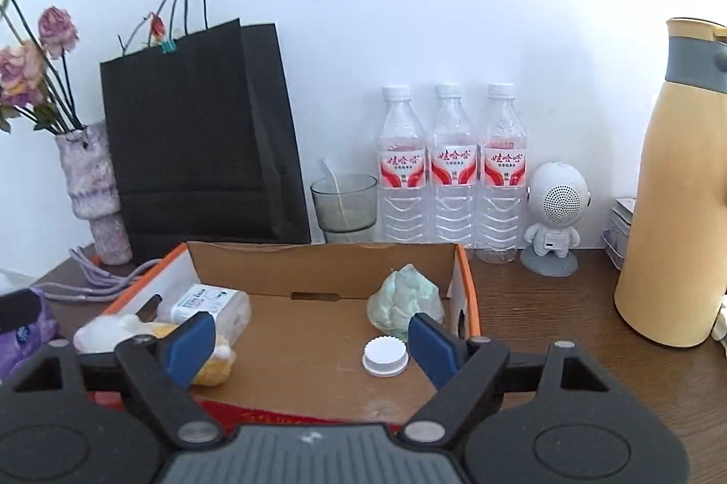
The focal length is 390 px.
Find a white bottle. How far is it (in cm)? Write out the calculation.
Position in the image: (402, 142)
Opposite edges: (379, 164), (426, 163)
Apparent size = √((426 − 379)² + (164 − 163)²) = 47 px
Real size ≈ 5.6 cm
Distance from the camera = focal length × real size ÷ apparent size = 390 × 5.6 ÷ 47 = 46.5 cm
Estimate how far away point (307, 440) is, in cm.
5.4
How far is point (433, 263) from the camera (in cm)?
38.5
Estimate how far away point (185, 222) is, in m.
0.497
